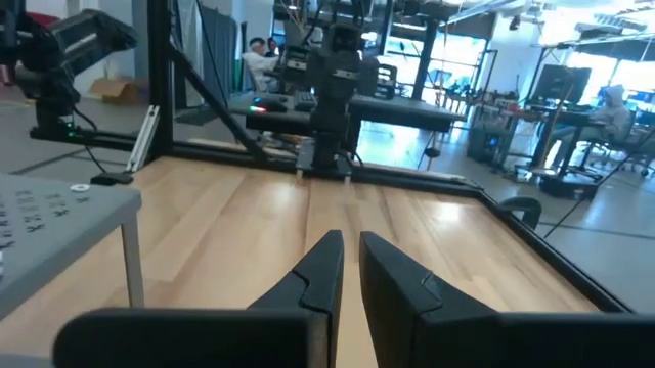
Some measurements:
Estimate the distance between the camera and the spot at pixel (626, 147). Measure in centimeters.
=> 412 cm
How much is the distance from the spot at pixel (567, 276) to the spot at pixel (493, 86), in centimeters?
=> 487 cm
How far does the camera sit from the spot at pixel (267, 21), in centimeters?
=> 476 cm
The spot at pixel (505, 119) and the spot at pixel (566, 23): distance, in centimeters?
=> 156 cm
